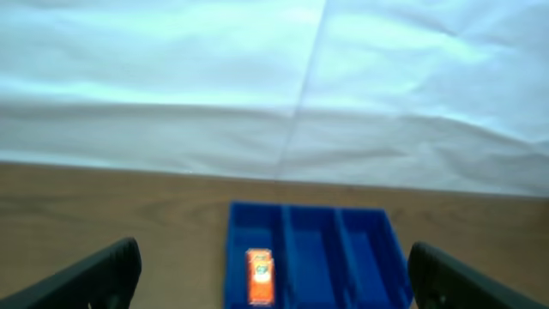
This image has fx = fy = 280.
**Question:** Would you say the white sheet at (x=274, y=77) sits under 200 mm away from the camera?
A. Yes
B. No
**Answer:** B. No

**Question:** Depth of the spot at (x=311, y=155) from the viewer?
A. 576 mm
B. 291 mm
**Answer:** A. 576 mm

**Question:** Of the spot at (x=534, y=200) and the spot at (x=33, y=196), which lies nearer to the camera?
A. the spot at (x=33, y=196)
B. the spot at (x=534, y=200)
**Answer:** A. the spot at (x=33, y=196)

